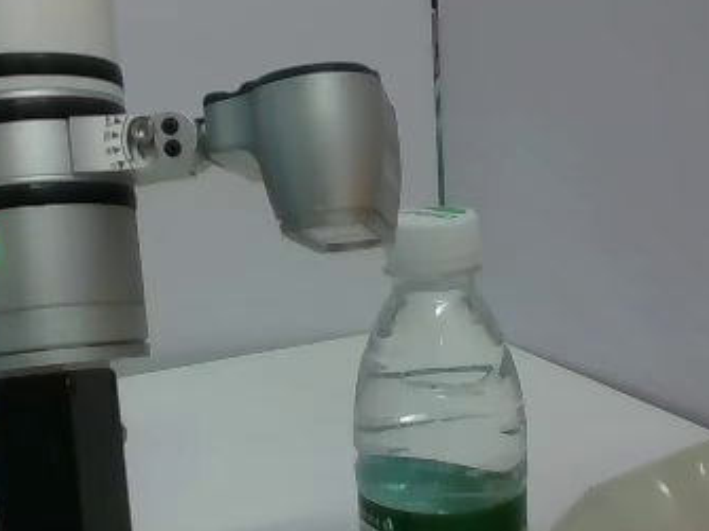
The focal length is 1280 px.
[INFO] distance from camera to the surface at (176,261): 89.5 cm
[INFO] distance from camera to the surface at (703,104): 69.9 cm
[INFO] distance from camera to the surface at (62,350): 31.3 cm
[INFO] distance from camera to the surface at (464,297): 43.5 cm
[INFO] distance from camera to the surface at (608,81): 76.7 cm
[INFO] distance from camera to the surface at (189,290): 90.3 cm
